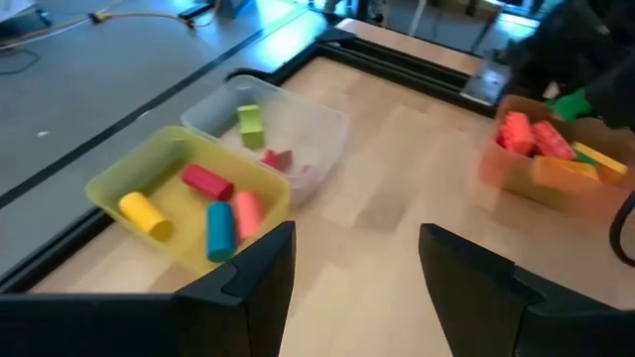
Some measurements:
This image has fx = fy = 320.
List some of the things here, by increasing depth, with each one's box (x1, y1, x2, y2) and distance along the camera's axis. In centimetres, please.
- blue cylinder: [206, 201, 236, 262], 34.4 cm
- yellow cylinder: [118, 192, 174, 241], 35.7 cm
- orange block: [531, 156, 599, 191], 37.8 cm
- clear plastic bin: [479, 95, 635, 223], 37.9 cm
- red block: [181, 165, 234, 201], 39.0 cm
- clear plastic bin: [86, 127, 290, 276], 39.7 cm
- red block: [261, 149, 280, 170], 40.8 cm
- red block: [532, 121, 576, 161], 42.1 cm
- green block: [241, 130, 265, 150], 44.9 cm
- clear plastic bin: [182, 75, 348, 204], 46.0 cm

